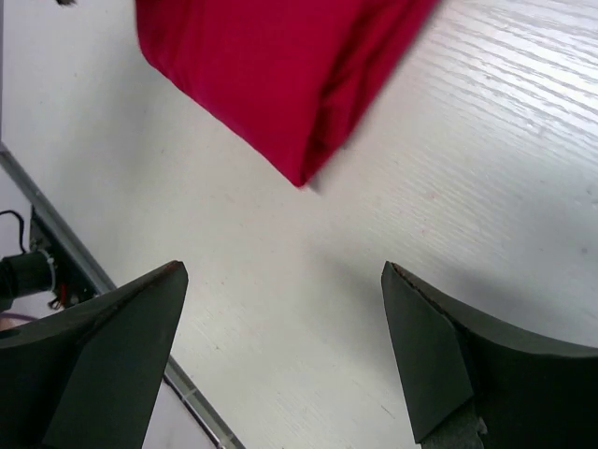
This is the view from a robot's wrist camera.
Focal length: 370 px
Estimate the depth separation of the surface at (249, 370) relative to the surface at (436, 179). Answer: 4.8 inches.
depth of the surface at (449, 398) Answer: 3.4 inches.
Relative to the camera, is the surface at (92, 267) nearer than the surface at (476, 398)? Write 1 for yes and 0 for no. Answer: 0
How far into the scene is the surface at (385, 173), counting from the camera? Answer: 9.0 inches.
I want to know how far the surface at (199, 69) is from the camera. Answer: 10.4 inches.
